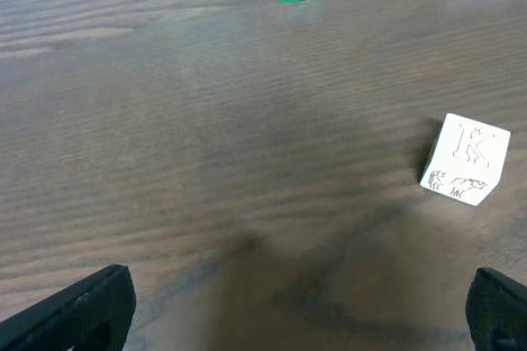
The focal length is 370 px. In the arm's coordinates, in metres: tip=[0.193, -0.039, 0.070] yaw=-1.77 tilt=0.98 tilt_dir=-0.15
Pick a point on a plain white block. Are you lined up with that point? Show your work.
Plain white block: at (466, 157)
Going straight down, the gripper lands at: (307, 321)
Error right in the picture ≈ 0.075 m
Error up in the picture ≈ 0.066 m
Picture right, in the arm's axes = (cos(yaw), sin(yaw)) = (cos(-1.77), sin(-1.77)) = (-0.198, -0.980)
Picture up, in the arm's axes = (-sin(yaw), cos(yaw)) = (0.980, -0.198)
Move = error right * picture right + error up * picture up = 0.075 * (-0.198, -0.980) + 0.066 * (0.980, -0.198) = (0.050, -0.087) m
Target = tip + move = (0.193, -0.039) + (0.050, -0.087) = (0.243, -0.126) m
Length of the move = sqrt(0.050^2 + (-0.087)^2) = 0.100 m
Lined up (within 0.02 m)? 0.100 >= 0.02, so no
